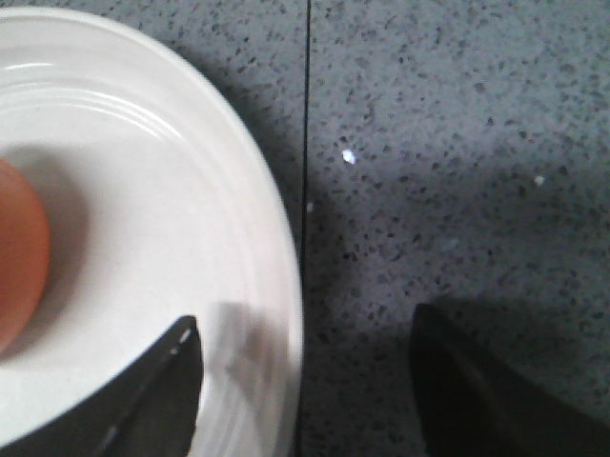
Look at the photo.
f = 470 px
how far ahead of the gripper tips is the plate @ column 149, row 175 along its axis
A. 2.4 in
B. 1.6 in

B. 1.6 in

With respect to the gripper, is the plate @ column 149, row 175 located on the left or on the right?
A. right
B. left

B. left

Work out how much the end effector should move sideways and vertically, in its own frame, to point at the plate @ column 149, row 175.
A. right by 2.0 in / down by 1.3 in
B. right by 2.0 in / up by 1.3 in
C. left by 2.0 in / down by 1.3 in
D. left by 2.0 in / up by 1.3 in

D. left by 2.0 in / up by 1.3 in

